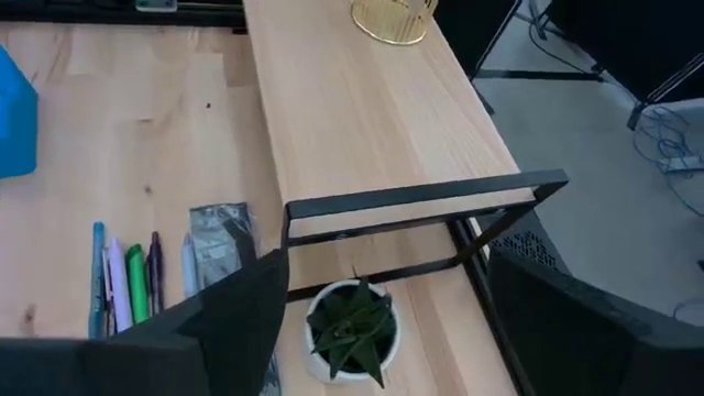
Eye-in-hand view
**Question:** Depth reading at the green plant at column 352, row 329? (Unit: inches)
**Answer:** Roughly 10.4 in.

**Question:** When you look at this photo, can you tell me which of the two, the point at column 514, row 134 or the point at column 264, row 199, is positioned farther away from the camera that took it?
**Answer:** Looks like the point at column 514, row 134.

**Question:** Taking depth into account, what's the distance between the green plant at column 352, row 329 and the point at column 514, row 134? (Unit: inches)
**Answer:** About 71.6 in.

**Question:** Measure the point at column 195, row 197 to the point at column 264, row 199, straight line. (Unit: inches)
**Answer:** The distance is about 2.8 in.

**Question:** Is the point at column 17, row 89 at less than 25 in from the camera? Reply YES or NO.
**Answer:** YES.

